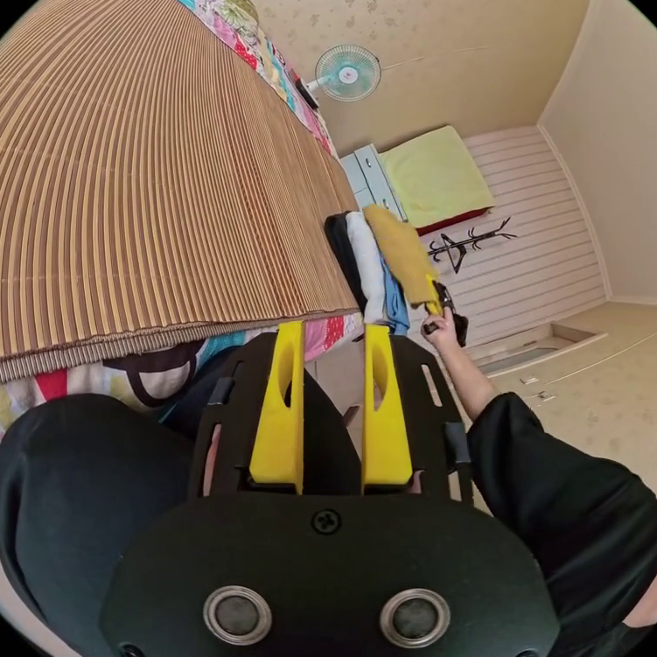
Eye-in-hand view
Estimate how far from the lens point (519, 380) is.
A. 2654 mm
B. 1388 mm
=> B
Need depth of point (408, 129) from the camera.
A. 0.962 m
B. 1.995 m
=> B
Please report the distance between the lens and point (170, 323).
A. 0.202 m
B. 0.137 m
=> A
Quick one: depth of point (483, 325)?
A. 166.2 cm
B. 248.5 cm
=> B
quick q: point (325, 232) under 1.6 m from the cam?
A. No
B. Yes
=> B
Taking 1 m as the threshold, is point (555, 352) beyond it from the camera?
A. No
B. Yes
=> B
